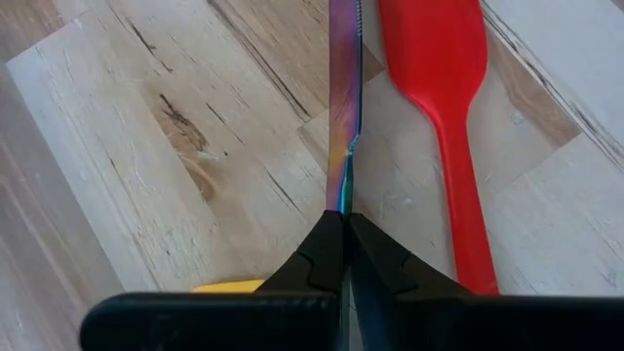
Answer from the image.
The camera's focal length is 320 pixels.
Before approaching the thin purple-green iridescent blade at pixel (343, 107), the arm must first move 0 mm to the right and 41 mm up.
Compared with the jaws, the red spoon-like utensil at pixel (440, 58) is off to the right.
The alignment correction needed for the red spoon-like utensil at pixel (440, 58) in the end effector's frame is 34 mm to the right and 57 mm up.
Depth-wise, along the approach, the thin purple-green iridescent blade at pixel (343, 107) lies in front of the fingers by 16 mm.
